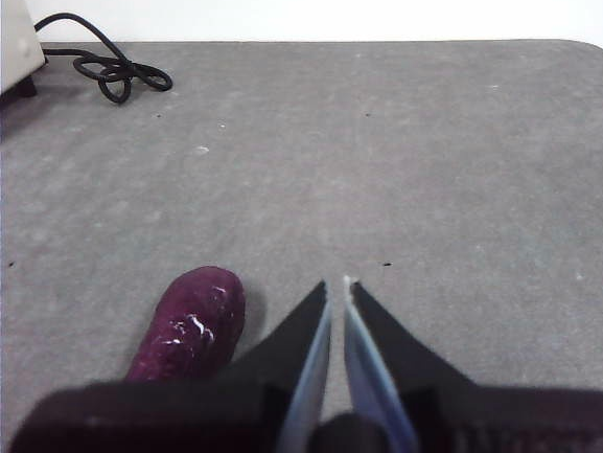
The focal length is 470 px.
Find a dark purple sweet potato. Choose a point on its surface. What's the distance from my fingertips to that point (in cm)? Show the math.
Where the fingertips would meet: pixel (342, 291), depth ≈ 13.4 cm
Dark purple sweet potato: pixel (191, 337), depth ≈ 21.6 cm
Forward = object depth − fingertip depth = 21.6 − 13.4 = 8.2 cm
Right of the fingertips ≈ -6.9 cm
Down from the fingertips ≈ 3.7 cm
Total distance = √(forward² + right² + down²) = √(8.2² + (-6.9)² + 3.7²) = 11.3 cm
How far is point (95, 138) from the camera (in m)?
0.47
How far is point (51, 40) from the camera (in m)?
0.75
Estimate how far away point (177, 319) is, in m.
0.22
